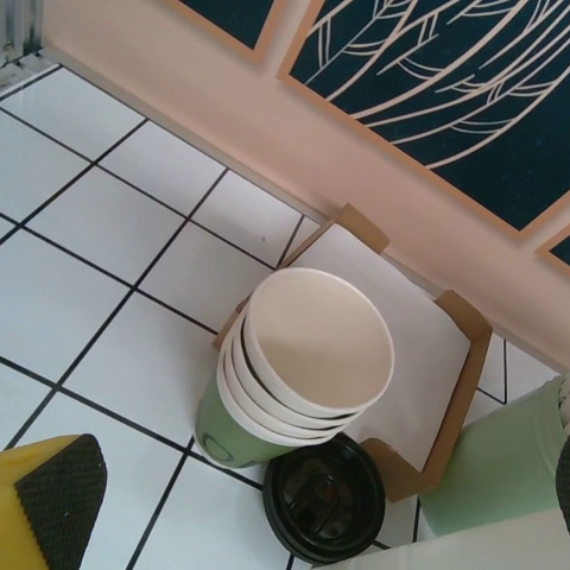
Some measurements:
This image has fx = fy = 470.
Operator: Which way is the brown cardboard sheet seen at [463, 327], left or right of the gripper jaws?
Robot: right
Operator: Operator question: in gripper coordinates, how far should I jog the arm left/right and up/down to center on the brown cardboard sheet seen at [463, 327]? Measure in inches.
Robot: right 5.8 in; down 7.6 in
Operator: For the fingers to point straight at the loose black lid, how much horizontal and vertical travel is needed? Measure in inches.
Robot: left 0.1 in; down 8.7 in
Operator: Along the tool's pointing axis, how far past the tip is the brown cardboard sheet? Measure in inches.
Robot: 14.6 in
